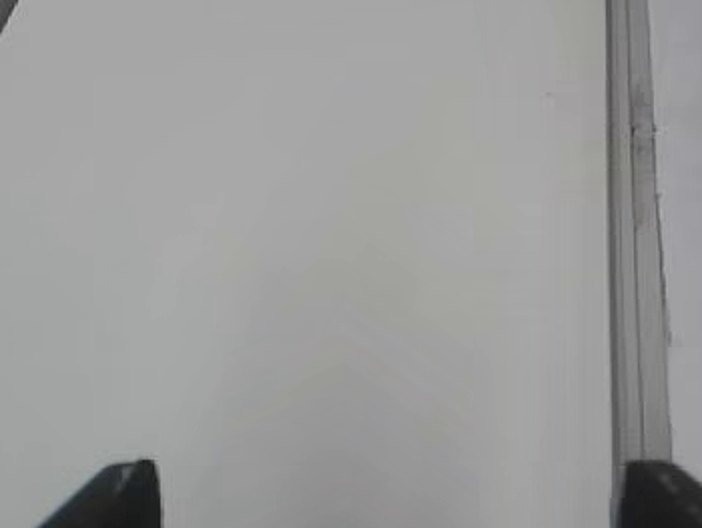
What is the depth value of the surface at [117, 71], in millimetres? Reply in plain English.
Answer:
In camera coordinates, the surface at [117, 71] has a depth of 534 millimetres.
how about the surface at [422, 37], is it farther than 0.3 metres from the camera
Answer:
yes
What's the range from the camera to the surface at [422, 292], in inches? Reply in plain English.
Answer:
From the viewpoint of this photo, the surface at [422, 292] is 16.8 inches away.
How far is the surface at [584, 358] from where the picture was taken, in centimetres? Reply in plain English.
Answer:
From the viewpoint of this photo, the surface at [584, 358] is 40.1 centimetres away.
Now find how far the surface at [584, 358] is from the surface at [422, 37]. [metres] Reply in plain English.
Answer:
In the real scene, the surface at [422, 37] and the surface at [584, 358] are separated by 0.217 metres, point to point.
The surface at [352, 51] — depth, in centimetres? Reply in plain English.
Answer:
Measured from the camera, the surface at [352, 51] is 53.1 centimetres away.
